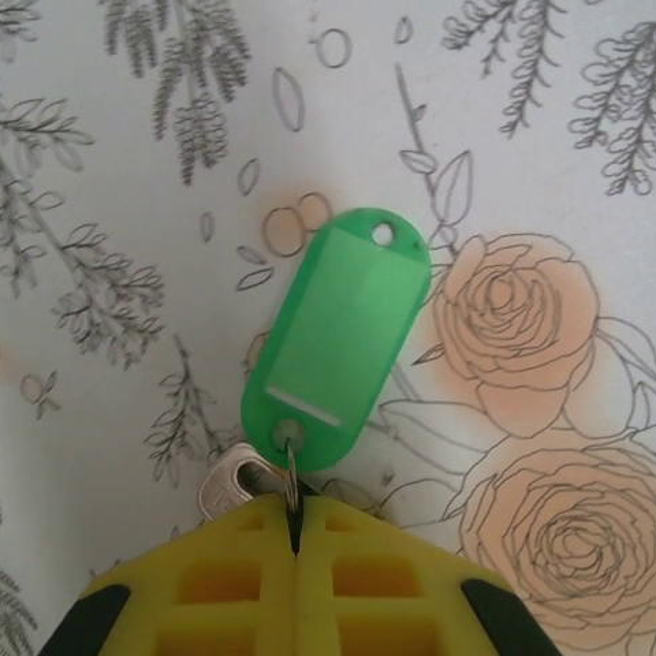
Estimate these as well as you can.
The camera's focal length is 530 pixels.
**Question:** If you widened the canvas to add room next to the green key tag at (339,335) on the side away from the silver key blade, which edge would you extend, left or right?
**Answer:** right

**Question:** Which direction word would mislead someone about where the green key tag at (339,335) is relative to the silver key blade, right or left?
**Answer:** left

